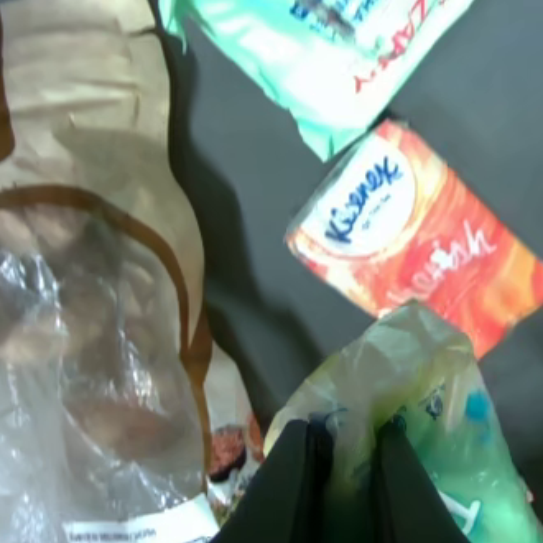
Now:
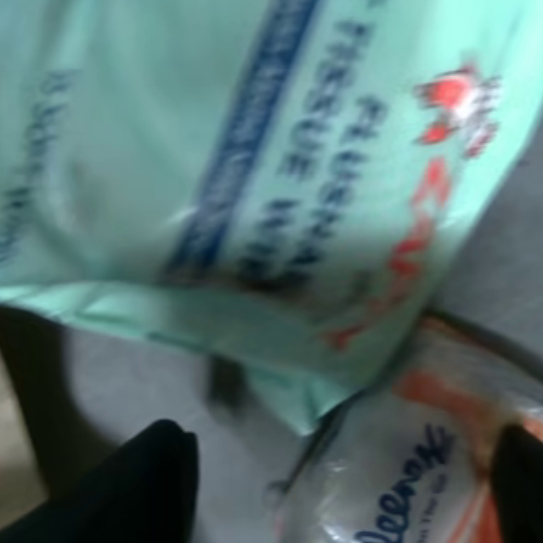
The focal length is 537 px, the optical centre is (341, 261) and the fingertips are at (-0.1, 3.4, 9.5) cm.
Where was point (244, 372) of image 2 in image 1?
[296, 123]
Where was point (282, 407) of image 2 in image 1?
[314, 145]
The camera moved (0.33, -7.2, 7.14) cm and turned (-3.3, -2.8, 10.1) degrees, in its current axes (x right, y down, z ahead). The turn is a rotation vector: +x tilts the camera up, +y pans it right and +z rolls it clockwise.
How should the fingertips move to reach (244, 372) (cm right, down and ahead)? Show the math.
Match in image 1: (296, 123)
Lens distortion: small
Without the rotation = (296, 123) rotated by (3.3, 2.8, -10.1) degrees = (295, 98)
Shift in y = 98 − 372 = -274 px
Pixels from centre = 98 − 261 = -163 px
Depth = (focal length × move down − pixels from centre × move ahead) / shift = (537 × (-7.2) − (-163) × 7.14) / (-274) = (-3866.4 − (-1163.82)) / (-274) = -2702.58 / (-274) = 9.9 cm
Right of the camera = (x − centre x) × depth / focal length = (244 − 341) × 9.9 / 537 = -1.8 cm
Down from the camera = (y − centre y) × depth / focal length = (372 − 261) × 9.9 / 537 = 2.0 cm
From the fingertips = (right, down, depth) − fingertips = (-1.8, 2.0, 9.9) − (-0.1, 3.4, 9.5) = (-1.7, -1.4, 0.4) cm
Between the fingers? maybe
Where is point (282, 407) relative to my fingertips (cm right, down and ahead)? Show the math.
Match in image 1: (314, 145)
Lens distortion: small
Without the rotation = (314, 145) rotated by (3.3, 2.8, -10.1) degrees = (317, 117)
Shift in y = 117 − 407 = -290 px
Pixels from centre = 117 − 261 = -144 px
Depth = (focal length × move down − pixels from centre × move ahead) / shift = (537 × (-7.2) − (-144) × 7.14) / (-290) = (-3866.4 − (-1028.16)) / (-290) = -2838.24 / (-290) = 9.8 cm
Right of the camera = (x − centre x) × depth / focal length = (282 − 341) × 9.8 / 537 = -1.1 cm
Down from the camera = (y − centre y) × depth / focal length = (407 − 261) × 9.8 / 537 = 2.7 cm
From the fingertips = (right, down, depth) − fingertips = (-1.1, 2.7, 9.8) − (-0.1, 3.4, 9.5) = (-1.0, -0.7, 0.3) cm
Between the fingers? maybe
